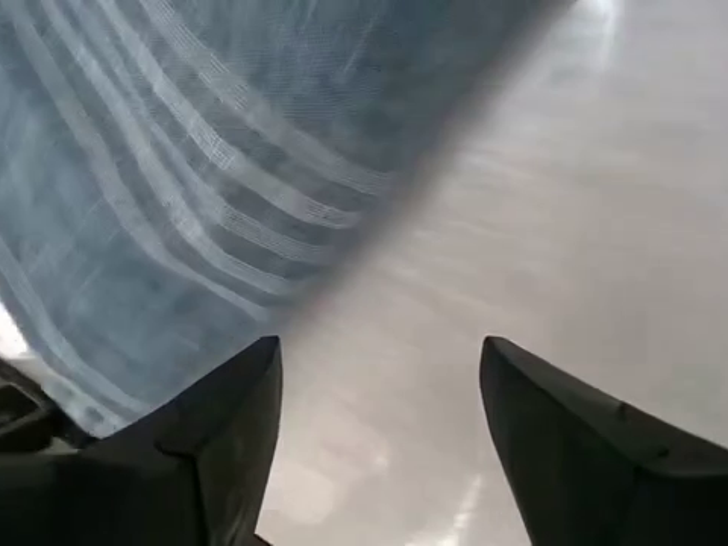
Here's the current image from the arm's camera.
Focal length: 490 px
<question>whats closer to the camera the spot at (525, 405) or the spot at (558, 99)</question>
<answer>The spot at (525, 405)</answer>
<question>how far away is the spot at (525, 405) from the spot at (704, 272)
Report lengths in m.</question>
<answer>Around 0.092 m</answer>
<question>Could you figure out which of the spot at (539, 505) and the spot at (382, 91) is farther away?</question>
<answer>The spot at (382, 91)</answer>
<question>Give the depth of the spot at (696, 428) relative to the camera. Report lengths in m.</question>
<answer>Around 0.152 m</answer>
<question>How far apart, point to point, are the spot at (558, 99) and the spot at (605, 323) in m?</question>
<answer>Around 0.070 m</answer>
